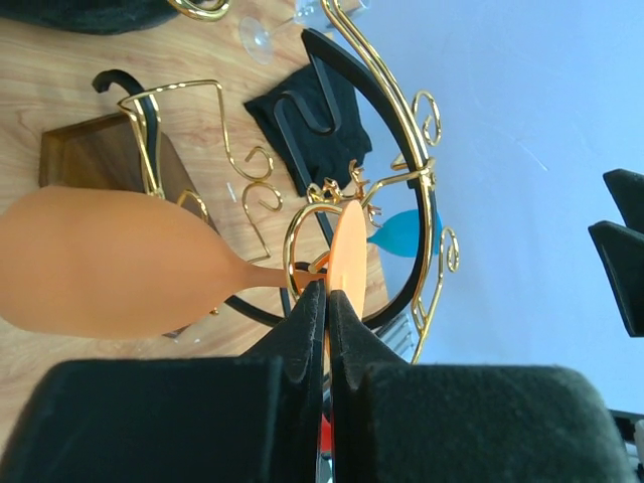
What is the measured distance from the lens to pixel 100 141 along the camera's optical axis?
352 mm

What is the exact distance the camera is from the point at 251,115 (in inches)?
21.64

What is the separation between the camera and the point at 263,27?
0.59 m

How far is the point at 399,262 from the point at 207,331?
1.654ft

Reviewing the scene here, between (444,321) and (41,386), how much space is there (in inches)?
34.40

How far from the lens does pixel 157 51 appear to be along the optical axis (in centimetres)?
43.4

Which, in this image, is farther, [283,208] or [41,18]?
[283,208]

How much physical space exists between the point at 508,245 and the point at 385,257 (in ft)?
0.80

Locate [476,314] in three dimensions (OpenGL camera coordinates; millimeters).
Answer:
(307, -144, -810)

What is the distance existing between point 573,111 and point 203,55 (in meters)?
0.60

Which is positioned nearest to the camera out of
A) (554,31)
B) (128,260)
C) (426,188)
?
(128,260)

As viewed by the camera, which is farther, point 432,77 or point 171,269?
point 432,77

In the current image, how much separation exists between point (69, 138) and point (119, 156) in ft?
0.14

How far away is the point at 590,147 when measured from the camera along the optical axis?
658 millimetres

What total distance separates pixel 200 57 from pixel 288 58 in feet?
0.66

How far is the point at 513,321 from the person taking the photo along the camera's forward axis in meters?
0.78

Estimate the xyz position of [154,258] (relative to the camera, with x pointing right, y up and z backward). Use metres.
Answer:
(-0.071, -0.005, -0.161)

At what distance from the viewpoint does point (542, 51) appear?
2.187ft

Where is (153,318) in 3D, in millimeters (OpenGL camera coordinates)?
(-74, -31, -165)

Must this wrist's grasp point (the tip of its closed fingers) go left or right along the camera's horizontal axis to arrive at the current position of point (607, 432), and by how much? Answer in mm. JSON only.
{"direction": "right", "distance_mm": 23}

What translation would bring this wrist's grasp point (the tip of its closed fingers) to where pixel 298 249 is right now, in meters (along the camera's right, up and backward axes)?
(-0.044, 0.012, -0.448)

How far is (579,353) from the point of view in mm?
726

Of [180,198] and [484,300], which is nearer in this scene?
[180,198]

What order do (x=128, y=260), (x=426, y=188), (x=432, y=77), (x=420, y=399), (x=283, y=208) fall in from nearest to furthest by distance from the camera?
1. (x=420, y=399)
2. (x=128, y=260)
3. (x=426, y=188)
4. (x=283, y=208)
5. (x=432, y=77)

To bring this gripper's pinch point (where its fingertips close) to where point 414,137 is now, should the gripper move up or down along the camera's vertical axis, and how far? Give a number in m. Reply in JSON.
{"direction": "up", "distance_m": 0.081}

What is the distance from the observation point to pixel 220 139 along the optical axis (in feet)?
1.63

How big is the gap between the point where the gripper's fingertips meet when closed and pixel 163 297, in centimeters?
6.9
